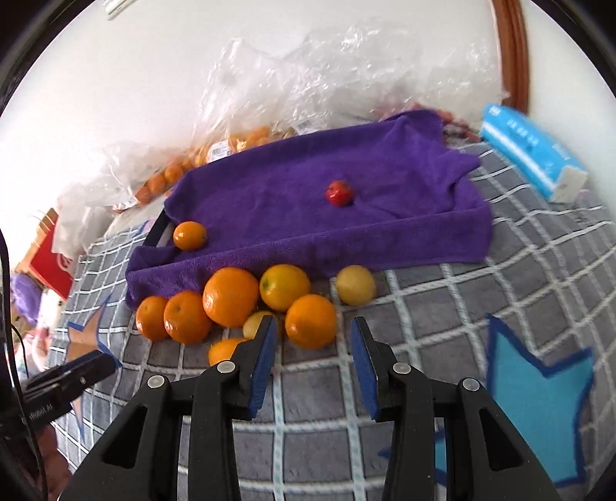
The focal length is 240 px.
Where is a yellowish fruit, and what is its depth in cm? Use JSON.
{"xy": [356, 286], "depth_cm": 14.6}
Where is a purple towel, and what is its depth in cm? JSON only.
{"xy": [261, 205], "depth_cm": 24.8}
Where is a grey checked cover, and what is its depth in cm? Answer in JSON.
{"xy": [313, 444], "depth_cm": 10.2}
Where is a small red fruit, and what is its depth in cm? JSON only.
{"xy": [338, 192], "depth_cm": 20.7}
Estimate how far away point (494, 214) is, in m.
0.163
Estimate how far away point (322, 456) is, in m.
0.096
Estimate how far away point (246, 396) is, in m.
0.064
